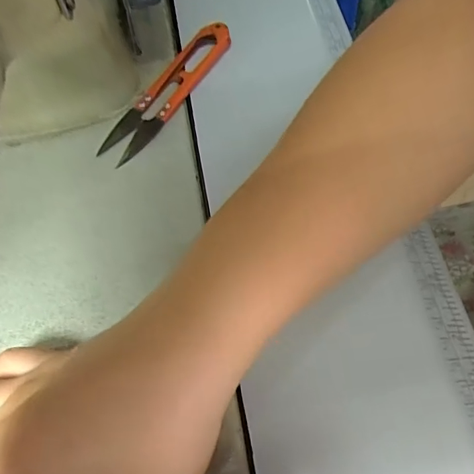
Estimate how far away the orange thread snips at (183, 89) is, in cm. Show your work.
Edges: (219, 22), (103, 153)
Physical size ≈ 10.9 cm
Apparent size = √((219 - 103)² + (153 - 22)²) = 175 px
Focal length ≈ 480 px
Depth = focal length × physical size / apparent size = 480 × 10.9 / 175 = 29.9 cm
